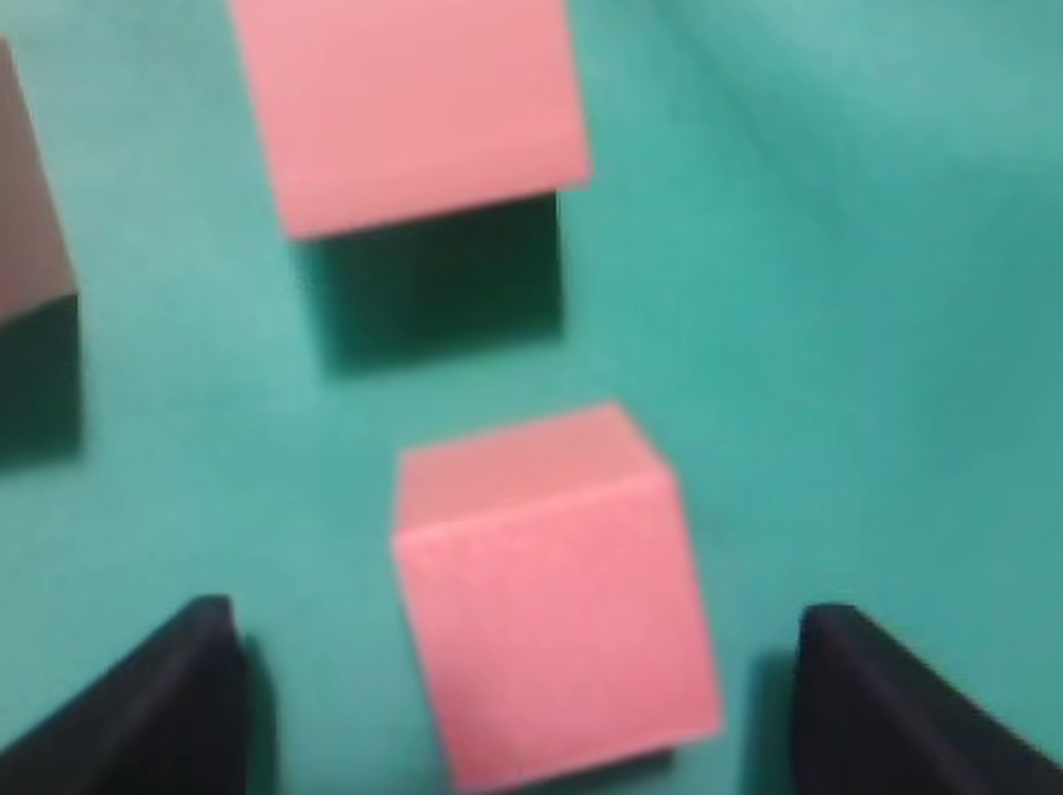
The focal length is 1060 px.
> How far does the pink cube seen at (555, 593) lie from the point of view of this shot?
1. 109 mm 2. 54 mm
1
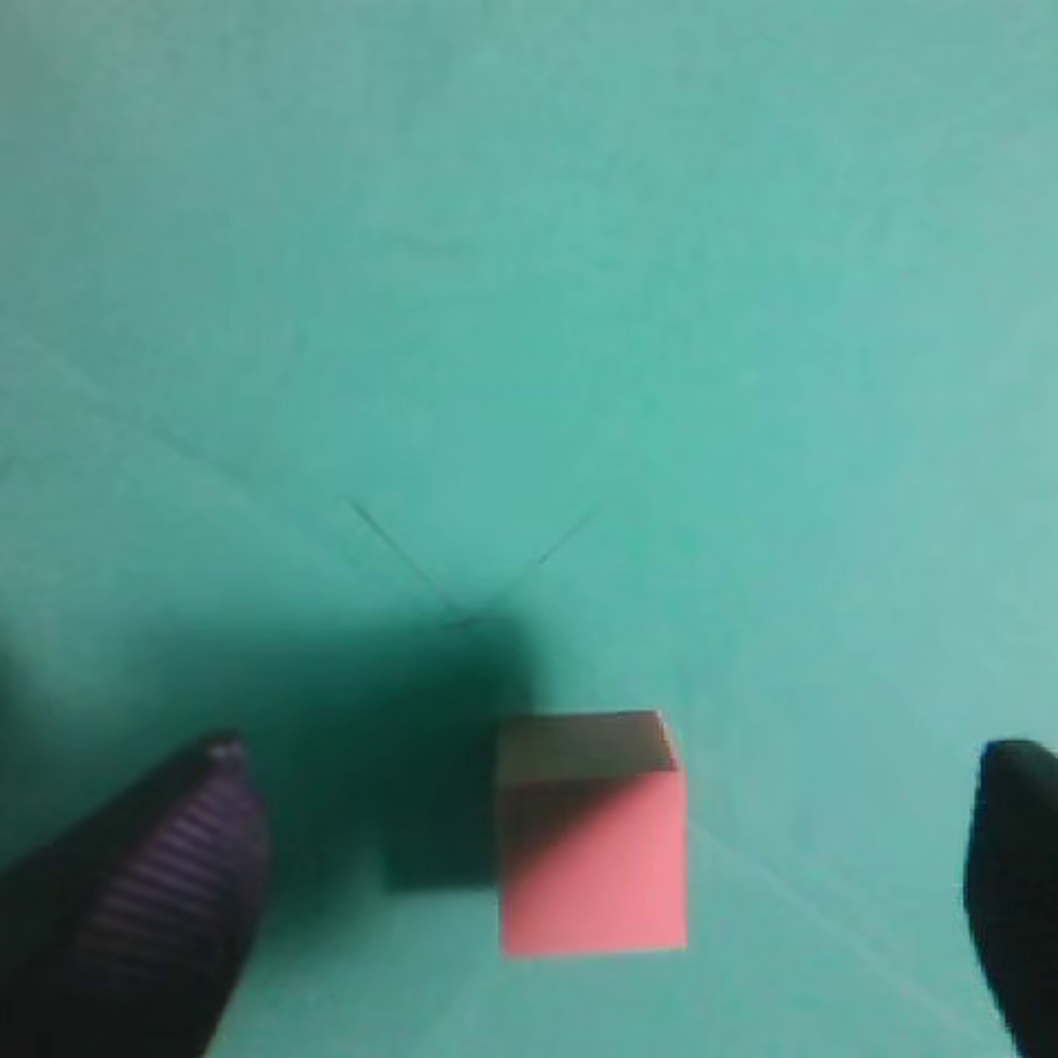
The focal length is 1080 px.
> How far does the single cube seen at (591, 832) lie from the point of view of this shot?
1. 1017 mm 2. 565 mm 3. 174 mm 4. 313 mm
3
